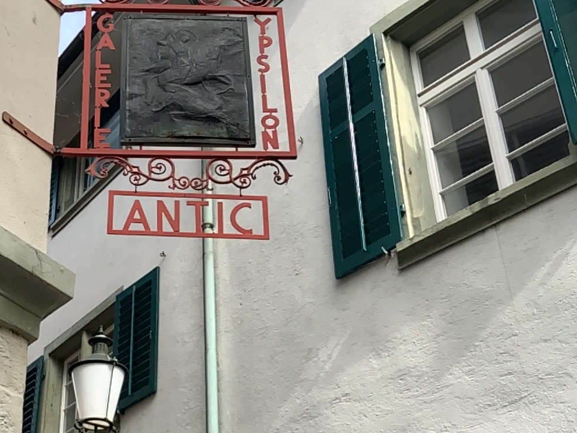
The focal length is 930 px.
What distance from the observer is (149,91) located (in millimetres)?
2758

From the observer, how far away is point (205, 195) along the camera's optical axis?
2.60 meters

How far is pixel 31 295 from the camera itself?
228cm

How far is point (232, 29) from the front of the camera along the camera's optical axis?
2.96 metres

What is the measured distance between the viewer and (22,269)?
2.24m

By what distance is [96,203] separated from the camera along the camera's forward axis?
254 centimetres

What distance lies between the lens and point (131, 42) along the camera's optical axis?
2.87 metres

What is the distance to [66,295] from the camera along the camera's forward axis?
2.34 m

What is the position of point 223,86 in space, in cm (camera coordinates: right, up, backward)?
(-20, 39, -280)

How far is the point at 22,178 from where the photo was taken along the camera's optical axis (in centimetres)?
246
